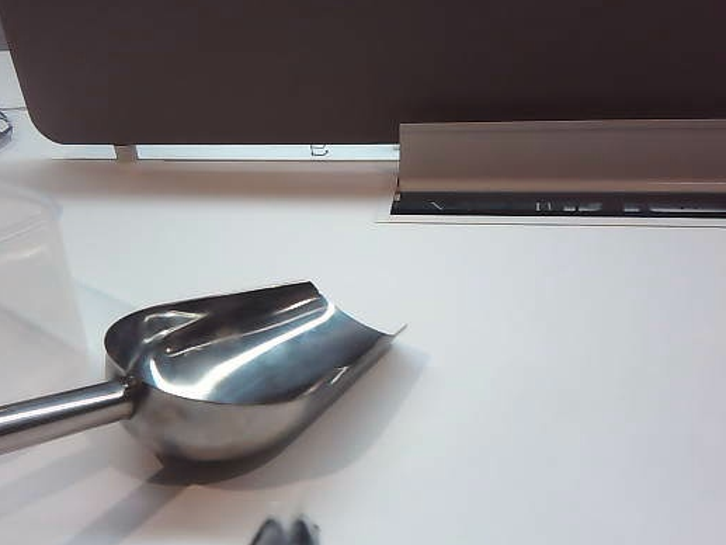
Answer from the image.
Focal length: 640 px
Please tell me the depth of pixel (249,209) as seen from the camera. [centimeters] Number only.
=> 60.3
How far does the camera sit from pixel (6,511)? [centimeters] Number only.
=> 29.3
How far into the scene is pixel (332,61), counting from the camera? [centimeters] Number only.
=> 61.7
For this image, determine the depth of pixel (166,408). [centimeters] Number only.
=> 28.4
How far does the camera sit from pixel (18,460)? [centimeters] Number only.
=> 32.3
